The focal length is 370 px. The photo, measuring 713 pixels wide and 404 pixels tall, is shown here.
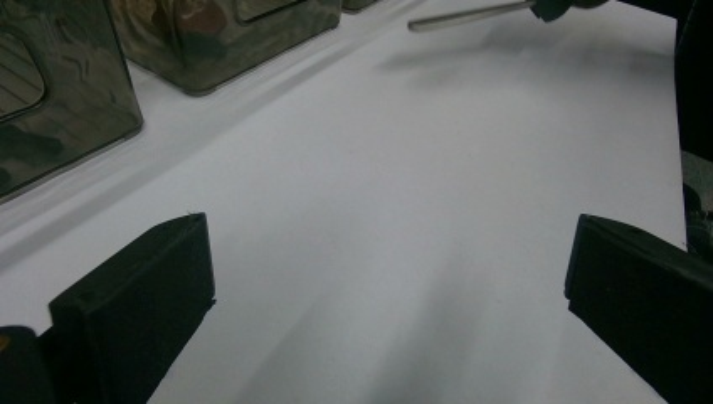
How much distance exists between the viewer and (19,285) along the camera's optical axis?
0.127m

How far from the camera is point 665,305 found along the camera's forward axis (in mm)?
62

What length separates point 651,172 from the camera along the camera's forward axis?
0.744 feet

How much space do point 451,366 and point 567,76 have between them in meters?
0.268

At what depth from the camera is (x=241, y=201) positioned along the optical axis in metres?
0.165

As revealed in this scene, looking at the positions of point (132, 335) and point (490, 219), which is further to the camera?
point (490, 219)

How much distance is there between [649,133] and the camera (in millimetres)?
256

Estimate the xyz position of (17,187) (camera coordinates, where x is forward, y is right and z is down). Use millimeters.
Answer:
(148, -139, -6)

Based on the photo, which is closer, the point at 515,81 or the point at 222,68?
the point at 222,68

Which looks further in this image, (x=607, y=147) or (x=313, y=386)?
(x=607, y=147)

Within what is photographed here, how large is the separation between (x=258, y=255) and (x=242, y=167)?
2.03 inches

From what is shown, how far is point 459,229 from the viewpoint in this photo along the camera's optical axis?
174 millimetres

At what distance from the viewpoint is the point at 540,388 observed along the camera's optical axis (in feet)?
0.429

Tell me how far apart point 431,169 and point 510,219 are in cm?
4.8

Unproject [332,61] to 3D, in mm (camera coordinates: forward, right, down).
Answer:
(257, -17, -99)

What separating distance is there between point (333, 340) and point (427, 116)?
153 mm

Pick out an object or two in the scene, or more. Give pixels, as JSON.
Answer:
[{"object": "metal handle", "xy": [470, 15]}]

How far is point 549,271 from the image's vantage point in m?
0.165
